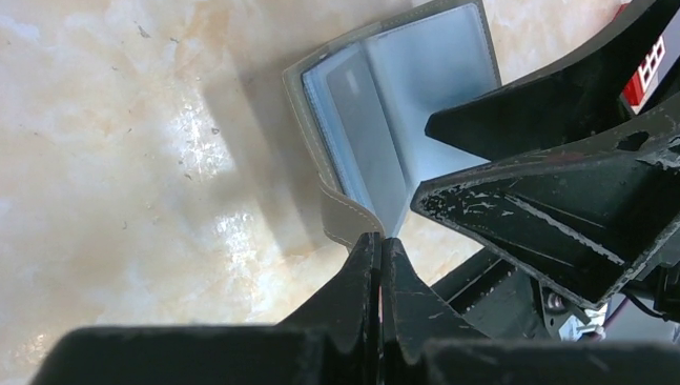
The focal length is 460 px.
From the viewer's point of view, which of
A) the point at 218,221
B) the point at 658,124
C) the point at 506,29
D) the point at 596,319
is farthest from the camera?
the point at 596,319

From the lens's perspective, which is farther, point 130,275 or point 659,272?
point 659,272

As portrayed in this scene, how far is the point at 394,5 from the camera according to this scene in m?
0.259

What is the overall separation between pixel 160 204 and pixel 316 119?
0.237ft

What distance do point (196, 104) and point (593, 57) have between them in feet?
0.566

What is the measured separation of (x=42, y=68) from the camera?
0.164 meters

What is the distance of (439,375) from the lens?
0.102ft

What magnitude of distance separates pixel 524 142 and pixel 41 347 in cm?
21.9

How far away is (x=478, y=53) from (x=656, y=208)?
14.3 cm

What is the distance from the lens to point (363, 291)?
96 millimetres

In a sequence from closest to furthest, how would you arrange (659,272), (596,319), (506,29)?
(506,29) → (659,272) → (596,319)

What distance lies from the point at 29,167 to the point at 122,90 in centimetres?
4.1

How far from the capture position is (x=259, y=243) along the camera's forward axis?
0.218m

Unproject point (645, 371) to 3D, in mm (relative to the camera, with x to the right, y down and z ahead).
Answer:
(21, 12, 29)

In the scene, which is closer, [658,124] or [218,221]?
[658,124]

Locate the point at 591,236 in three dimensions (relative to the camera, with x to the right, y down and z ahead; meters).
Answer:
(0.091, 0.016, 0.156)

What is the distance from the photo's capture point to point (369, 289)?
9.7 cm

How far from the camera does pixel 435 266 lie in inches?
11.72

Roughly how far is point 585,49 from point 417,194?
105 mm

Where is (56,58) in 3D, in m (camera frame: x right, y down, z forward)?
(-0.098, -0.047, 0.165)

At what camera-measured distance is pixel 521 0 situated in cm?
33.7

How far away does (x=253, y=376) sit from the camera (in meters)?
0.032

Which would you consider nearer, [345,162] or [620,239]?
[620,239]
